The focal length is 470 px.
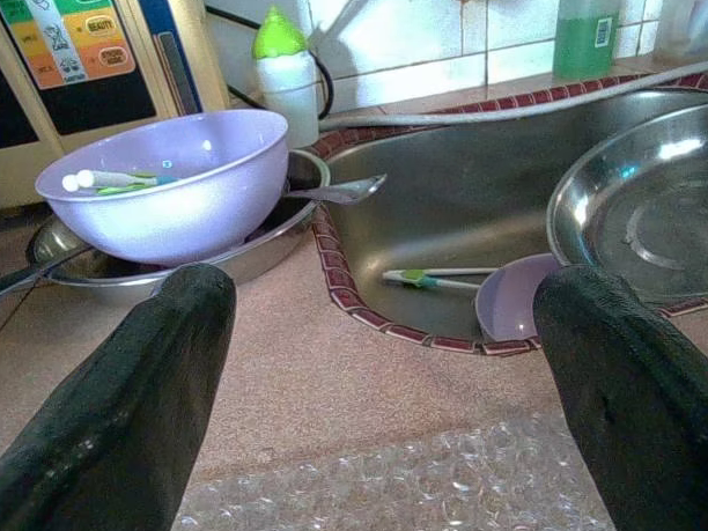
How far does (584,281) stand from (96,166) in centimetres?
29.2

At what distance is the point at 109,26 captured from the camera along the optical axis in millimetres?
303

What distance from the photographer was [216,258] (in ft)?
0.706

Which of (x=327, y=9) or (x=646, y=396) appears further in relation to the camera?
(x=327, y=9)

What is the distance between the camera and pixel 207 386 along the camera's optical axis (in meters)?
0.086

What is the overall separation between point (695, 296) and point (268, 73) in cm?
33.8

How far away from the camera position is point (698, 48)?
0.490 m

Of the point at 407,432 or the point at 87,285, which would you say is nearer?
the point at 407,432

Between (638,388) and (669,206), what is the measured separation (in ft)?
0.913

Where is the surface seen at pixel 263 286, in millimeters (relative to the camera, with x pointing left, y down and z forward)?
(48, 11, 247)

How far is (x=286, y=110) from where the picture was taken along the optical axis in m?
0.409

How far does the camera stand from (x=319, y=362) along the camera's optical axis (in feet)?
0.636

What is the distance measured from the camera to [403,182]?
0.477 meters

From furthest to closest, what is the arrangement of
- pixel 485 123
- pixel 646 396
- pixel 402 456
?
pixel 485 123, pixel 402 456, pixel 646 396

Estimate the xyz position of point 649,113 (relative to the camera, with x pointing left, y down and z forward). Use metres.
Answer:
(-0.303, -0.155, 0.476)

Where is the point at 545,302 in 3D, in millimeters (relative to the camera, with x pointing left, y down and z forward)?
(-39, 8, 96)

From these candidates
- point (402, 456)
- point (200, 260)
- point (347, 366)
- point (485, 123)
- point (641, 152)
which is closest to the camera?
point (402, 456)

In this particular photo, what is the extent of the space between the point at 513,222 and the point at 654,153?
220 mm

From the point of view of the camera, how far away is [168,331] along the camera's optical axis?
0.071 meters

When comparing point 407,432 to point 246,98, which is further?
point 246,98

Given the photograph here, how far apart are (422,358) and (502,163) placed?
35.4cm

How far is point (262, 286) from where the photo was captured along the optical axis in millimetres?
247

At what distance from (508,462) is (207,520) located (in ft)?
0.317
